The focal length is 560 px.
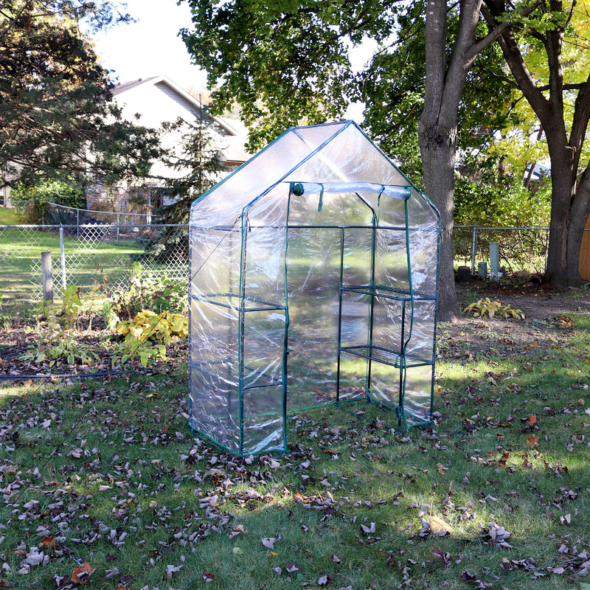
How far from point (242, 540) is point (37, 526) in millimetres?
1306

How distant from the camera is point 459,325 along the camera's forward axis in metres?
9.55

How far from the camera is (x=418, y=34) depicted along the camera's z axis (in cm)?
1209

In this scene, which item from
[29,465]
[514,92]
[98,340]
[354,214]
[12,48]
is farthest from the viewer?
[514,92]

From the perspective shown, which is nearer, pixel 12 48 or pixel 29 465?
pixel 29 465

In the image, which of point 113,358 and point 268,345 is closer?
point 268,345

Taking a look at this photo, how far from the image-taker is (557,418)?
216 inches

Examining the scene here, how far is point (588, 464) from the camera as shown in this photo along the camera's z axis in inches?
177

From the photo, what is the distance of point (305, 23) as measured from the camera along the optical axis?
40.1 ft

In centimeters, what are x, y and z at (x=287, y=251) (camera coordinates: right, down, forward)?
(-7, -41, 542)

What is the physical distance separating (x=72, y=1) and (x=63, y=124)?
291 cm

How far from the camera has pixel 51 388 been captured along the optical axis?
604 cm

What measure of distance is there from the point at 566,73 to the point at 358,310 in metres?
12.9

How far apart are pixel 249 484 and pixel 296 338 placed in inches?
70.3

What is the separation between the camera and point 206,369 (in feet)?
16.3

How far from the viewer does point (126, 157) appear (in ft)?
39.3

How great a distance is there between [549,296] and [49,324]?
10.2 meters

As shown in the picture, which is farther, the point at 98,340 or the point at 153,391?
the point at 98,340

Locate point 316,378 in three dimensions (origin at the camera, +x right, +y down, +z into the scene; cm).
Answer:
(22, 87, 587)

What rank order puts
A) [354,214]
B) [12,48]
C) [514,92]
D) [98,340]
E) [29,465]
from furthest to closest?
[514,92] > [12,48] > [98,340] > [354,214] > [29,465]

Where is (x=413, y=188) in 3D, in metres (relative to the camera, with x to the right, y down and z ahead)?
(1.09, -0.98, 5.18)

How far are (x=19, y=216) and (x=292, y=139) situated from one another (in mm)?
21406

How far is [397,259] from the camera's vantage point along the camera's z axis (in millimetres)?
5660
